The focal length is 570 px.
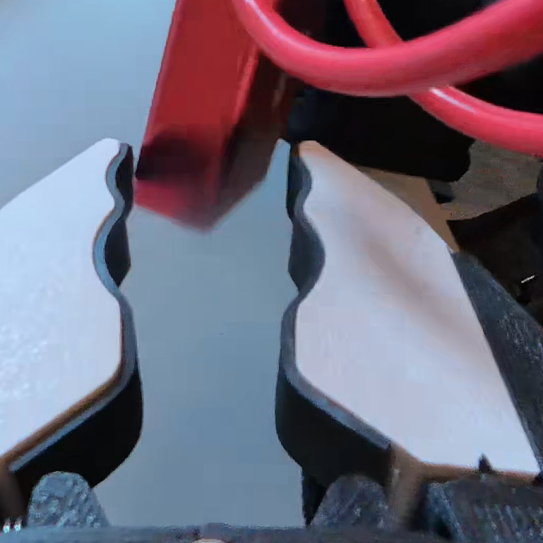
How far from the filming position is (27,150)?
0.816 feet

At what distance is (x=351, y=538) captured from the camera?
58mm

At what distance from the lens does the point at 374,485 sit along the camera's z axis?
66 millimetres

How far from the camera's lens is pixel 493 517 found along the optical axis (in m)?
0.065

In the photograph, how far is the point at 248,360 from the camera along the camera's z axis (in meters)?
0.239

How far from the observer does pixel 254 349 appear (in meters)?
0.243

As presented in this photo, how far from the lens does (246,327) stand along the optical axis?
0.815 feet

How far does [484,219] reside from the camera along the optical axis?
395mm

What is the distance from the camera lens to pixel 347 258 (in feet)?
0.310
